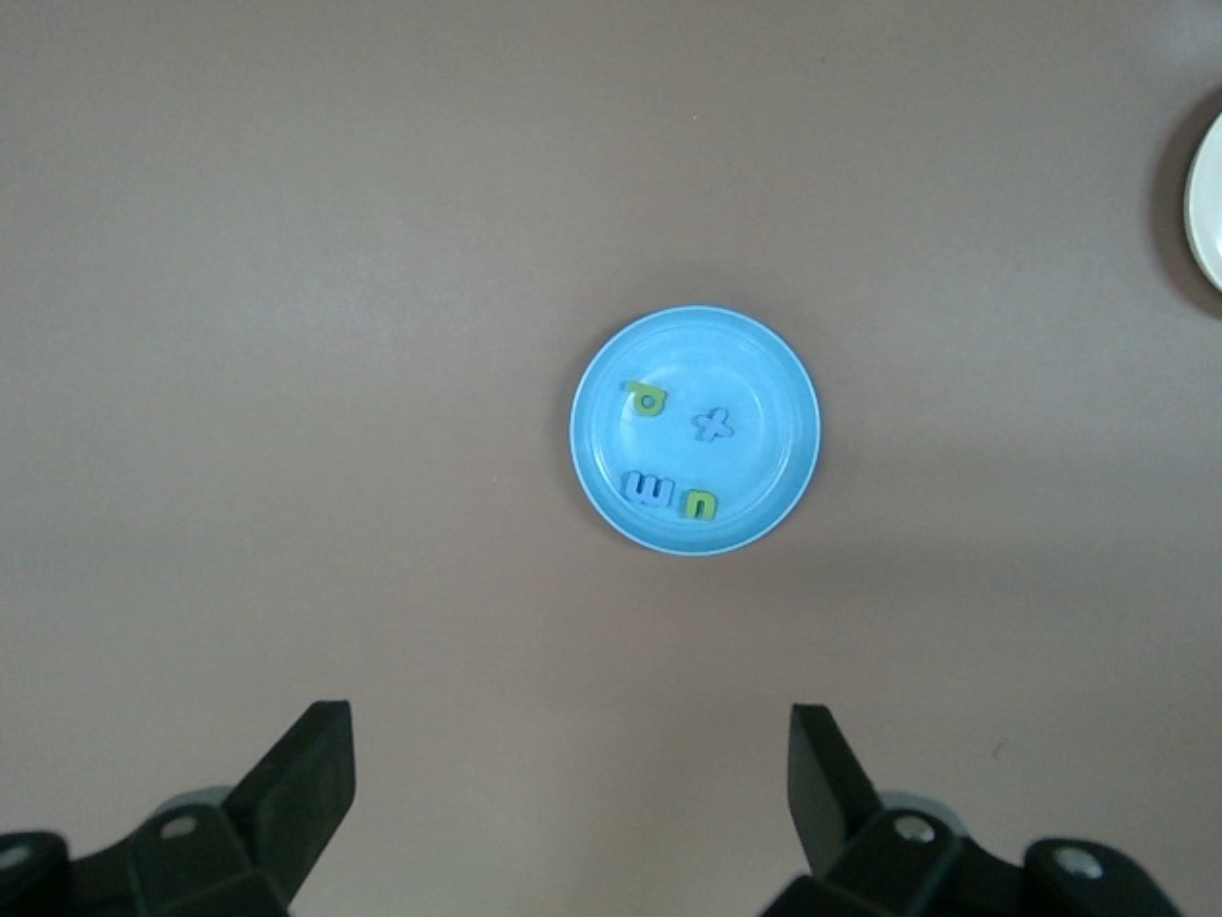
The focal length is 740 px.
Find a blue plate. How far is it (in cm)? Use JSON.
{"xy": [694, 430], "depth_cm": 61.2}
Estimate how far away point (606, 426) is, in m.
0.610
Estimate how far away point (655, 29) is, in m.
0.579
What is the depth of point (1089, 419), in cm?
61.9
